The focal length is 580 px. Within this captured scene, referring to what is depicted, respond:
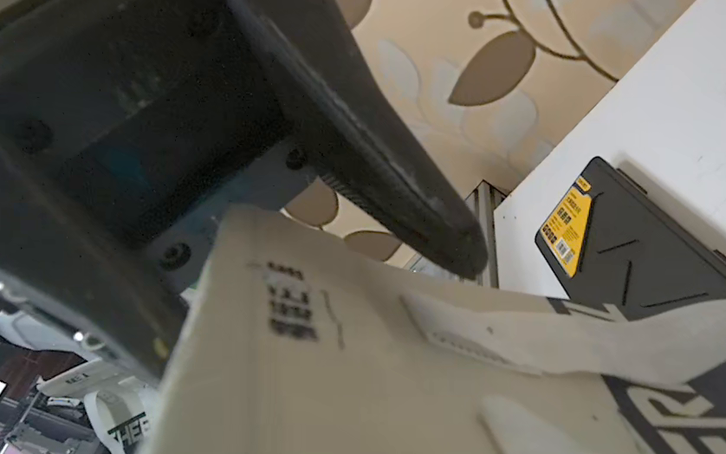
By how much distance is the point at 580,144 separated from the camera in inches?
21.80

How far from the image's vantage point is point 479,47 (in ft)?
2.062

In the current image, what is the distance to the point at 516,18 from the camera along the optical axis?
603mm

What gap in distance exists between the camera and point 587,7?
0.584 meters

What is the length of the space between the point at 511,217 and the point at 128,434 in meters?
0.504

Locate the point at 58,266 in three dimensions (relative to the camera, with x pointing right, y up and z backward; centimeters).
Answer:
(-5.4, -0.7, -12.2)

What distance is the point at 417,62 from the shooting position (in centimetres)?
65.1

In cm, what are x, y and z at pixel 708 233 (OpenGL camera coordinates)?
(22.3, -0.4, -34.0)

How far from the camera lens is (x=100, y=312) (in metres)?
0.124

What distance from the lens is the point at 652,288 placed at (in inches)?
13.45

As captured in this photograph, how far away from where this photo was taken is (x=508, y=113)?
2.195 feet

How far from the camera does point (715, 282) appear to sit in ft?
0.982

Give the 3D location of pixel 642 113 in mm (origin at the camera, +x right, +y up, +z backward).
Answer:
(250, 95, -479)

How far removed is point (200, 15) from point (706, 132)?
0.378 metres
